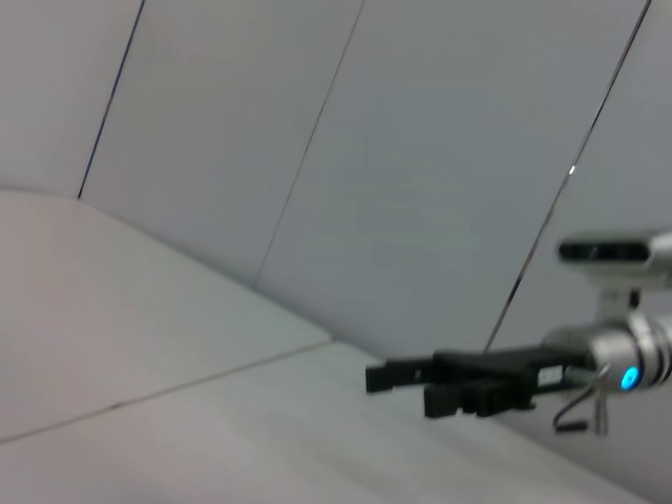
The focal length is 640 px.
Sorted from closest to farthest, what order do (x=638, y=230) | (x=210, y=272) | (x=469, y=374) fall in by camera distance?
(x=469, y=374) → (x=638, y=230) → (x=210, y=272)

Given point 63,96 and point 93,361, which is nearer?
point 93,361

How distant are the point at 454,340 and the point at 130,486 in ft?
1.853

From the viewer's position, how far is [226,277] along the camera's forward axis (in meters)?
1.058

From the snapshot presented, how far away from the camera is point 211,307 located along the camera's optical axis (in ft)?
2.917

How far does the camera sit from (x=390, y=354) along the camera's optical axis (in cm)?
96.0

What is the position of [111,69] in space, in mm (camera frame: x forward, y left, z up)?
(1114, 375, 321)

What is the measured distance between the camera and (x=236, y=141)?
1.057 metres

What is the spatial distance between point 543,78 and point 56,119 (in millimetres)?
770

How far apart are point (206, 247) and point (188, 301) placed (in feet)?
0.746

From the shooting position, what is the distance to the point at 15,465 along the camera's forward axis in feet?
1.420

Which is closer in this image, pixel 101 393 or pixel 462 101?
pixel 101 393

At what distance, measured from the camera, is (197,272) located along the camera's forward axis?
1.024m

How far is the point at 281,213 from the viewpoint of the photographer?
1.034 metres

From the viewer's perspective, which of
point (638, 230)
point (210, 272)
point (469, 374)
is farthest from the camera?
point (210, 272)

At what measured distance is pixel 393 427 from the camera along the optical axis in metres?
0.727

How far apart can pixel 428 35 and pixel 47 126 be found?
2.077ft

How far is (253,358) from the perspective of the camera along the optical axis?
76.8 cm

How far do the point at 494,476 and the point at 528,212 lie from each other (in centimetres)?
35.6

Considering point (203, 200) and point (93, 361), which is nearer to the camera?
point (93, 361)

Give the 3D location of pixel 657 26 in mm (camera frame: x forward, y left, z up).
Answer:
(803, -409, 285)

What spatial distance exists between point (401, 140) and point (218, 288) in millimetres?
356

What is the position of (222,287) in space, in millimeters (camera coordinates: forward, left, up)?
(995, 166, -49)
